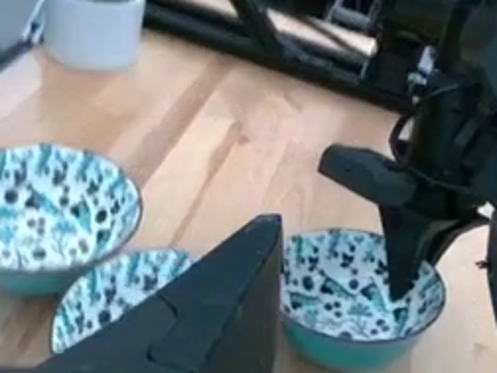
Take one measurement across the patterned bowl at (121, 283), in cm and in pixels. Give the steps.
Real size ≈ 8.1 cm
Opposite edges: (52, 329), (170, 250)
Size in pixels = sqrt((170 - 52)^2 + (329 - 250)^2) = 142 px
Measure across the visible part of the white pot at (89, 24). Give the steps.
Real size ≈ 9.3 cm
Opposite edges: (44, 18), (140, 26)
Size in pixels = sqrt((140 - 44)^2 + (26 - 18)^2) = 96 px
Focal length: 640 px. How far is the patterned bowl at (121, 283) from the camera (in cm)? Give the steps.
Distance = focal length * real size / size in pixels = 640 * 8.1 / 142 = 36.5 cm
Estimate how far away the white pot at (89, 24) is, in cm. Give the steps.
Distance = focal length * real size / size in pixels = 640 * 9.3 / 96 = 62.0 cm
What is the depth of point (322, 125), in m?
0.683
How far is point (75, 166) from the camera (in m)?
0.450
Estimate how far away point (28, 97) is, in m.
0.580
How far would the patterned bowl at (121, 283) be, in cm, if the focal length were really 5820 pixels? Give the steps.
Distance = focal length * real size / size in pixels = 5820 * 8.1 / 142 = 332.0 cm
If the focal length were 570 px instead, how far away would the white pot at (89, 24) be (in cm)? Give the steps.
Distance = focal length * real size / size in pixels = 570 * 9.3 / 96 = 55.2 cm
